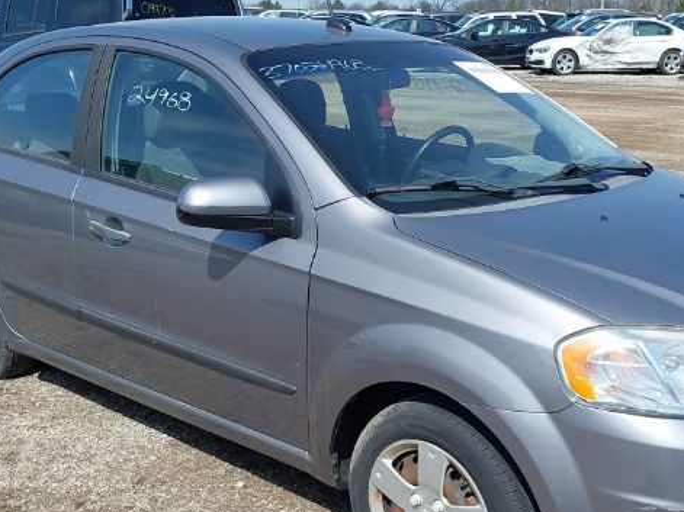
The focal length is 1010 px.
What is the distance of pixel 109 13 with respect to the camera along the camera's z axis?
10.0m

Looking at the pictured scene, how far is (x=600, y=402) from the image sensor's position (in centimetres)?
253

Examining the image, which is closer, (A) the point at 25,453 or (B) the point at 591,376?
(B) the point at 591,376

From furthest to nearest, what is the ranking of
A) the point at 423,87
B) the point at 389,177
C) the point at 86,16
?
1. the point at 86,16
2. the point at 423,87
3. the point at 389,177

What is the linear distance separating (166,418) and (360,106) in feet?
5.60

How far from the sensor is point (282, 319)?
322 centimetres

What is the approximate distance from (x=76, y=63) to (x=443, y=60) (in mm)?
1484

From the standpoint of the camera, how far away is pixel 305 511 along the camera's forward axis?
11.9ft

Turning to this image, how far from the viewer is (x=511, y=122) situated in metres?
4.03

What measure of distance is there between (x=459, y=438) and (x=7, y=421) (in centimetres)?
249

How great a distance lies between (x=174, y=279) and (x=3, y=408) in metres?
1.54

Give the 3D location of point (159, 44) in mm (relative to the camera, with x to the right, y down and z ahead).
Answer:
(-682, -792, 3866)

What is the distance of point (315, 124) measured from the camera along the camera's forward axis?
3380mm

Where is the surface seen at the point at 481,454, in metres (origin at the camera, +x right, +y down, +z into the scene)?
(0.38, 0.54, 2.71)

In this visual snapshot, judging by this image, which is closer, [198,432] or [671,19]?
[198,432]

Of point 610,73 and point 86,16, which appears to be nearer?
point 86,16

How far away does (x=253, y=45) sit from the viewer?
12.2 ft

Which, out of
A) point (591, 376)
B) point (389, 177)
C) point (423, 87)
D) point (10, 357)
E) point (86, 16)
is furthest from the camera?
point (86, 16)

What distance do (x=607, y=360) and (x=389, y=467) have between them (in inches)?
31.2

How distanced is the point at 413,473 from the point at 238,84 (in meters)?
1.45

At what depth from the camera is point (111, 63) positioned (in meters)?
4.00

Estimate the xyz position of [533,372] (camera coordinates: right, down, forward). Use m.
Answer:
(0.50, 0.30, 2.59)

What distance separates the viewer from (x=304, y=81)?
11.7ft
